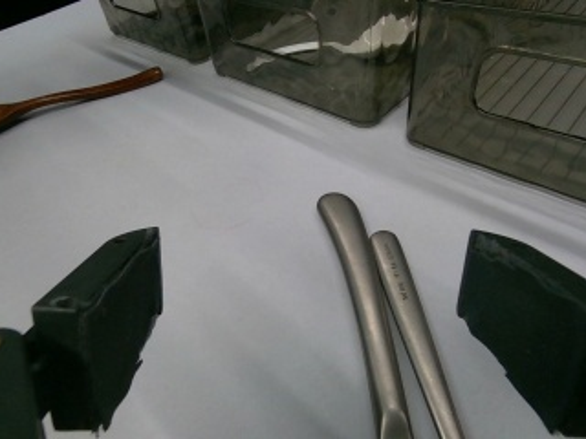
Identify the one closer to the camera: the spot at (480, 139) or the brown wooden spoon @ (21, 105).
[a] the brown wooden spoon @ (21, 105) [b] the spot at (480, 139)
b
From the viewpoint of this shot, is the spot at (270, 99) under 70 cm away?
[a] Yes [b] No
a
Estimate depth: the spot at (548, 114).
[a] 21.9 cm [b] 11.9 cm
a
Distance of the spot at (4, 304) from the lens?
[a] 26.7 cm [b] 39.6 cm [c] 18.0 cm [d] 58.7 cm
c
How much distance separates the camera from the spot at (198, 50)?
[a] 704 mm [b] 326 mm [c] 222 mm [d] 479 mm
b
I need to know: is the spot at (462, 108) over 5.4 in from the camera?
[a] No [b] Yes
b
